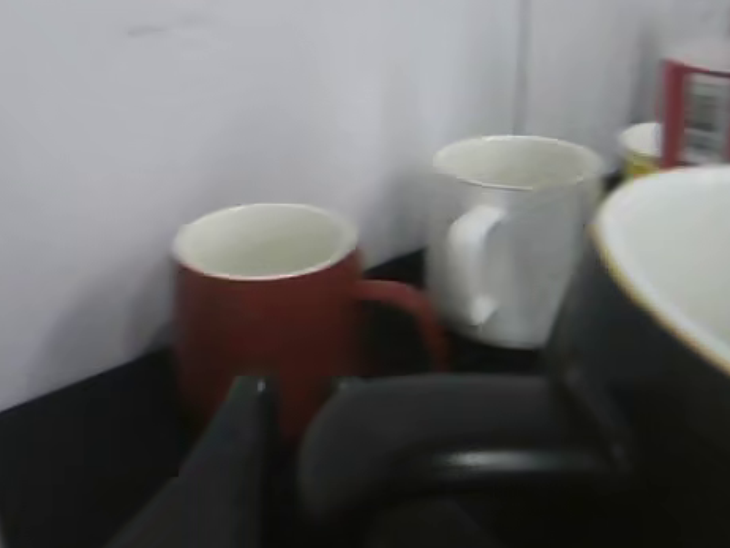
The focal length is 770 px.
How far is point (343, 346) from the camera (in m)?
0.336
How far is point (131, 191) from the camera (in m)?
0.388
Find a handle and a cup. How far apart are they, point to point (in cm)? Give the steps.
Handle: pixel (471, 232), depth ~ 37.1 cm
Cup: pixel (270, 288), depth ~ 31.2 cm
Gap across the image ~ 9.7 cm
Depth gap = 37.1 - 31.2 = 5.9 cm
Distance = sqrt(gap across the image**2 + depth gap**2) = sqrt(9.7**2 + 5.9**2) = 11.4 cm
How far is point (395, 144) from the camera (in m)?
0.483
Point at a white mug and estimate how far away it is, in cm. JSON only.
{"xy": [517, 198], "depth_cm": 37.0}
